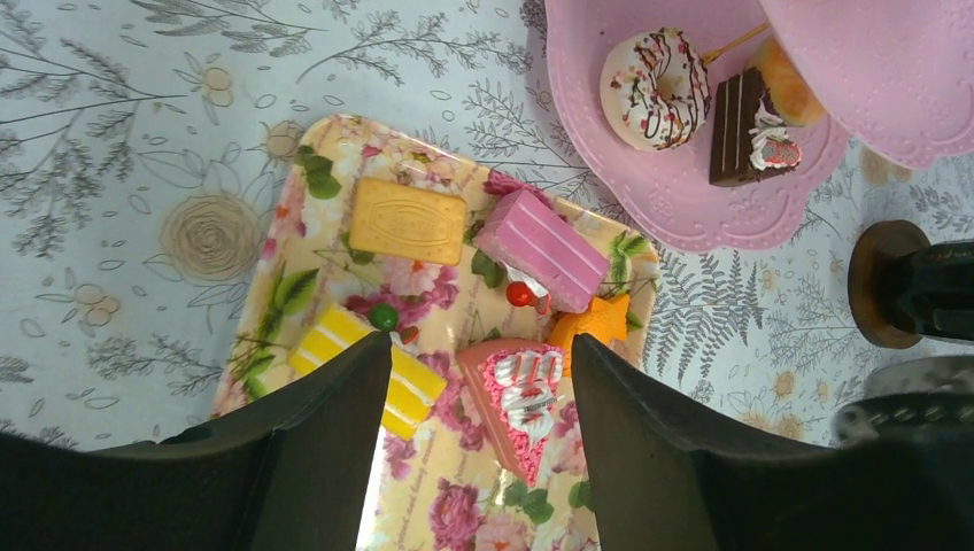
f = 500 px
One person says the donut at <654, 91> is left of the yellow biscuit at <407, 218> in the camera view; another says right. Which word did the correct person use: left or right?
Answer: right
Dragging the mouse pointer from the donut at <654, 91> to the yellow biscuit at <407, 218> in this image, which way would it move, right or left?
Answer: left
